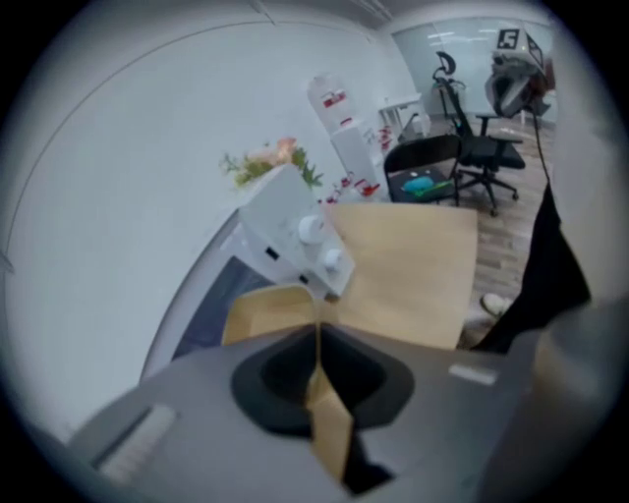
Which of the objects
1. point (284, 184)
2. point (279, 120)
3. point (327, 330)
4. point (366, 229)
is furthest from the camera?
point (279, 120)

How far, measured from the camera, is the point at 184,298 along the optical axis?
12.4cm

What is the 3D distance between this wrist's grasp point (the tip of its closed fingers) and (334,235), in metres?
0.16

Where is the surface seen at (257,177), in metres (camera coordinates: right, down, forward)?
(-0.106, -0.138, 0.248)

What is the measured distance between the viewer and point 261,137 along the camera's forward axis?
0.76m

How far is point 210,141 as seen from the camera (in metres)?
0.59

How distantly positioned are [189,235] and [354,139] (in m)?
1.32

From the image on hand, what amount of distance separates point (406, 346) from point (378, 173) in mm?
1457

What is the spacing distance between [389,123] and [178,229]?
105.20 inches

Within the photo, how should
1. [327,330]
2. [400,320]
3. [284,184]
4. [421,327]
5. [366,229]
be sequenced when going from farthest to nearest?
[366,229] > [400,320] > [421,327] > [284,184] > [327,330]

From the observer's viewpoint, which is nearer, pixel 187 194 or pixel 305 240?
pixel 305 240

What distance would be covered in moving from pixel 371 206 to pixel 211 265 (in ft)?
1.39

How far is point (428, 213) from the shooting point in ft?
0.98

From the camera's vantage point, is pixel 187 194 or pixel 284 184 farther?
pixel 187 194

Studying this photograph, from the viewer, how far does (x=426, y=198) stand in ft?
2.39

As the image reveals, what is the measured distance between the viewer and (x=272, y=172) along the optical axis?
0.565 feet

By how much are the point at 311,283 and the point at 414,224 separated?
27.2 centimetres

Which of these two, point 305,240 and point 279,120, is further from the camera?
point 279,120

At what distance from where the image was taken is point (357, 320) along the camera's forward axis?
25.5 cm

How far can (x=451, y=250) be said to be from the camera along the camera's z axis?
228 mm

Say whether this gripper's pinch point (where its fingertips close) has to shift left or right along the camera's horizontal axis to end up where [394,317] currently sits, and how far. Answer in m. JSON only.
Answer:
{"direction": "right", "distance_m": 0.127}

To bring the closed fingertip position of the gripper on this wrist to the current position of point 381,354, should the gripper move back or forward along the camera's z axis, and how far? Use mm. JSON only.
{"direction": "back", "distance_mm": 50}

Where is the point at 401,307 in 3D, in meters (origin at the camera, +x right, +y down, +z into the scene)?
(0.149, 0.098, 0.228)

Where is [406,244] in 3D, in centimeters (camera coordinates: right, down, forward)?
(19.6, -1.6, 29.2)

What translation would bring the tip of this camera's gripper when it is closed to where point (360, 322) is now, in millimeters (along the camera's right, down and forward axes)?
(74, 77, 141)

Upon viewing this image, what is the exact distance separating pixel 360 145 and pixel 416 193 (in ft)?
2.01

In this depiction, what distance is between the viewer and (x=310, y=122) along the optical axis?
950mm
